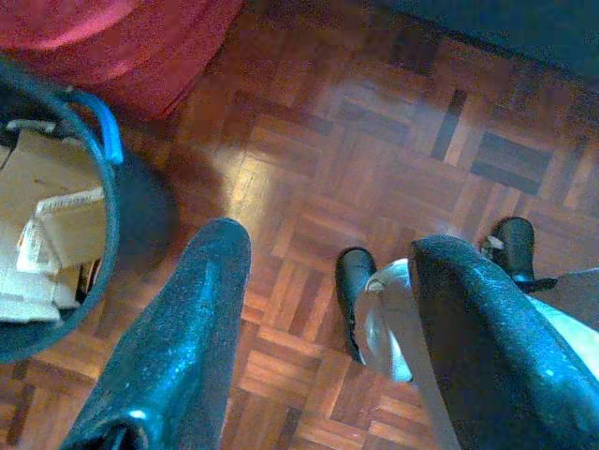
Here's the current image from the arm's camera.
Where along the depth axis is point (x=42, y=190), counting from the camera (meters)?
Approximately 0.456 meters.
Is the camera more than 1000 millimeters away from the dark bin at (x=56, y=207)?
nope
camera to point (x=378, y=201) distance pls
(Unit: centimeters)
Estimated at 64.2 centimeters.
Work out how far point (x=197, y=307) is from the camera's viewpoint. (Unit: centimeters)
The camera is 6.2 centimeters from point (x=197, y=307).
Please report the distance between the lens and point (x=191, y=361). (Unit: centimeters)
That's 5.6 centimeters.
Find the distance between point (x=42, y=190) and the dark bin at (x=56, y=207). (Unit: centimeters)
That's roughly 2.6 centimeters.
